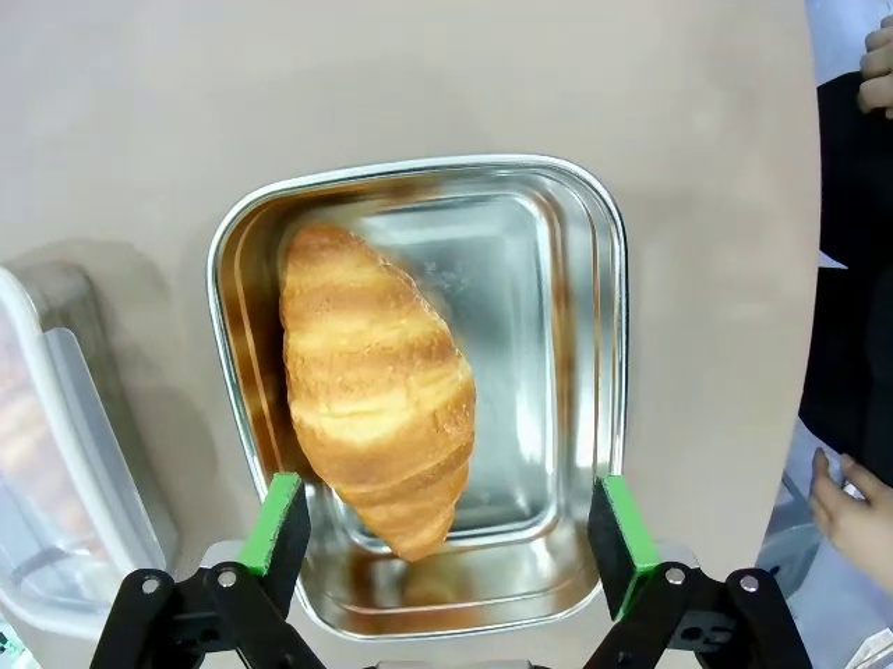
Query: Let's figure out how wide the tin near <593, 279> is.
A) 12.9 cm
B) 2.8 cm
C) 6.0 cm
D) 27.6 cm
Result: A
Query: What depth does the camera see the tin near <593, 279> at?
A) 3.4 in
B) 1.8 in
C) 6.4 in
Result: C
